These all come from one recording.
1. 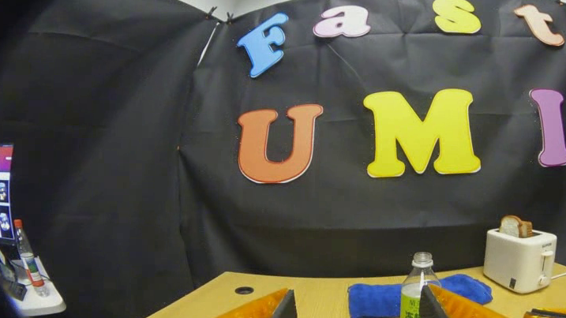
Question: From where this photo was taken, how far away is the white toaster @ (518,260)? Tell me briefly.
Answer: Close to 30.9 centimetres.

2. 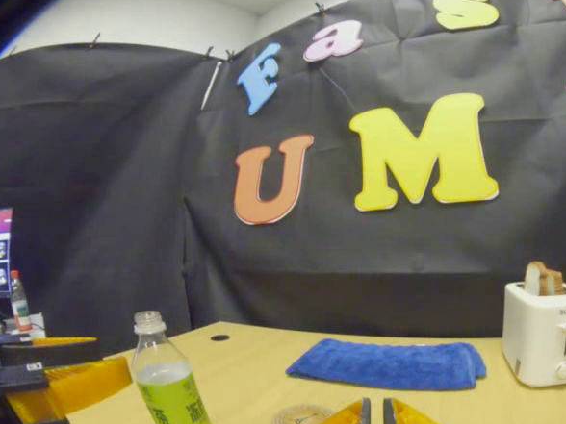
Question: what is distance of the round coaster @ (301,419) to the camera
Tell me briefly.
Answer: I'd say 33.8 centimetres.

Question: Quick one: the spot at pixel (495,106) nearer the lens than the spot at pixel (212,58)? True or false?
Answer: True.

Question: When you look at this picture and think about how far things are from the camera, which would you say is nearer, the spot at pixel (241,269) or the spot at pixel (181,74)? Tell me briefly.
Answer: The spot at pixel (241,269), by the look of it.

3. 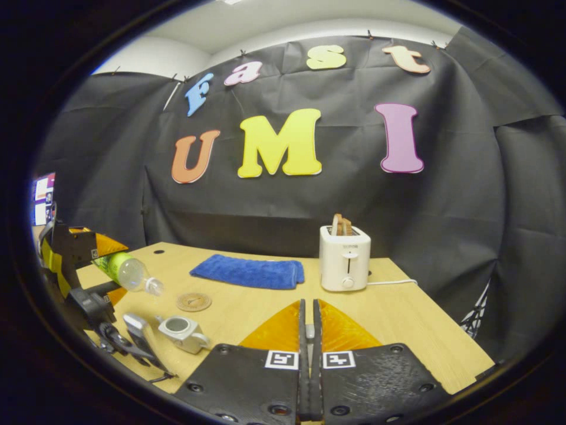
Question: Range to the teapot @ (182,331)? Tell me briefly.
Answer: Maybe 19.1 centimetres.

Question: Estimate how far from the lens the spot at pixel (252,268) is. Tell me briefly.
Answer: Maybe 58.9 centimetres.

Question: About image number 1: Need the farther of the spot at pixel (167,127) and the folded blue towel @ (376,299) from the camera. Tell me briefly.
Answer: The spot at pixel (167,127) is the farther one.

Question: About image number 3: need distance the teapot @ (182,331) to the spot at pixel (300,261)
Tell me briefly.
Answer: About 53.5 centimetres.

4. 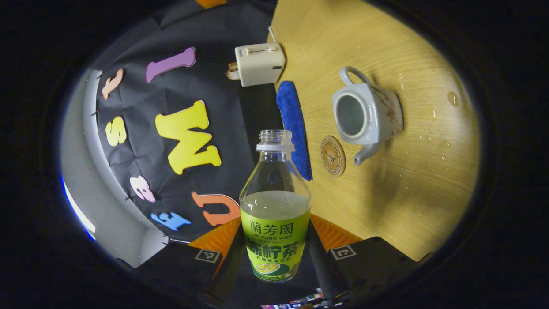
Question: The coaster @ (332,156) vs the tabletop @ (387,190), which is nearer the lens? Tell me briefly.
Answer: Going with the tabletop.

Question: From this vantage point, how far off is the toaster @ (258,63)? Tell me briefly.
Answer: I'd say 31.7 centimetres.

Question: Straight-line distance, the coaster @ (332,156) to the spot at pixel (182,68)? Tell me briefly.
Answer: 74.3 centimetres

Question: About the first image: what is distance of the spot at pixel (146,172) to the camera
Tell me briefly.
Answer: It's roughly 81.2 centimetres from the lens.

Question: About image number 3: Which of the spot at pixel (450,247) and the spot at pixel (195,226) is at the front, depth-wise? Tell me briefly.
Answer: The spot at pixel (450,247), I think.

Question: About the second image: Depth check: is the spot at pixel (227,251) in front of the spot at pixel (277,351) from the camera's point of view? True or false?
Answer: False.

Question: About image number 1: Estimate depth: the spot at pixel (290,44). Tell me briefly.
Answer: Depth: 92.2 centimetres.

